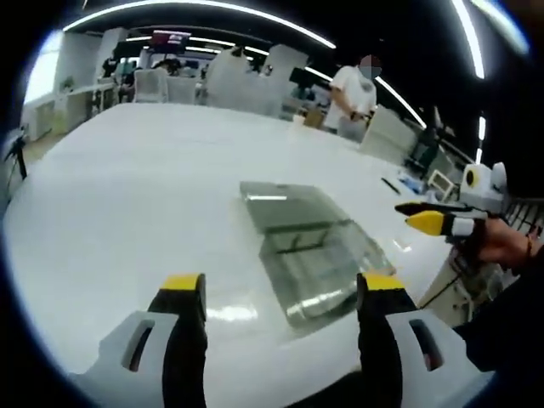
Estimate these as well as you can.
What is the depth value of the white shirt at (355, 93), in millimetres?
1358
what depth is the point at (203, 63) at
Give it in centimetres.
372.2
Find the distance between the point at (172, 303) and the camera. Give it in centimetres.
6.4
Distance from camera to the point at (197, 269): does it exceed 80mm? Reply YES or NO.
YES
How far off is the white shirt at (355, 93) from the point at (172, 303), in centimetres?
180.4
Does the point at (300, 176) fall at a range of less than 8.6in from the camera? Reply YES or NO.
NO
